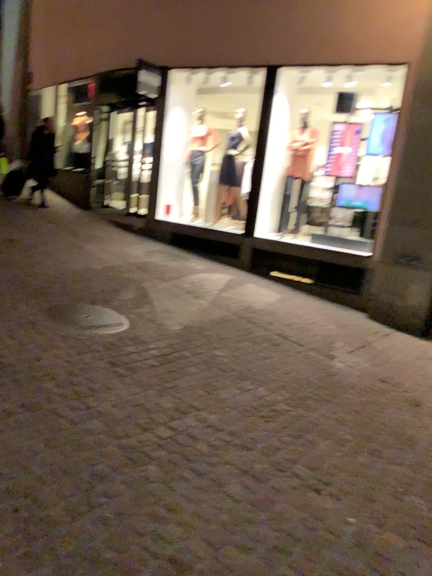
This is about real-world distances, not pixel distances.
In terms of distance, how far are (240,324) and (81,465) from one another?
2.97 m

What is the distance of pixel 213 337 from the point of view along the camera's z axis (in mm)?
4258

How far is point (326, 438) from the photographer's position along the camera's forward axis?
2902mm

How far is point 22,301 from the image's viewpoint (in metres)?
3.90

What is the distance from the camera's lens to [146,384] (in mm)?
3004

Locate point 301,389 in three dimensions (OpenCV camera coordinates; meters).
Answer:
(0.65, 0.81, 3.59)

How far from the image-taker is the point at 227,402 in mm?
3047

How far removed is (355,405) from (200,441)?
1.55m

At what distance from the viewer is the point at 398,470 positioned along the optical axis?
9.04 ft

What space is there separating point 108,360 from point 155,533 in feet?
5.18

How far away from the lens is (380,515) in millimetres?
2262

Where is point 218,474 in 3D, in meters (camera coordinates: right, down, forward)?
(0.01, 0.91, 2.24)

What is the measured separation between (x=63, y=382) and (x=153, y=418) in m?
0.58

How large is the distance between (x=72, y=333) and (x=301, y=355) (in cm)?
208

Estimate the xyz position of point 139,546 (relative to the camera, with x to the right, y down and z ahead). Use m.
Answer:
(-0.27, 0.95, 1.70)

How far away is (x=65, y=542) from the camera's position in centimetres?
163

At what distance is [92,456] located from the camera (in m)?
2.12

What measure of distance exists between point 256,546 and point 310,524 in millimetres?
327
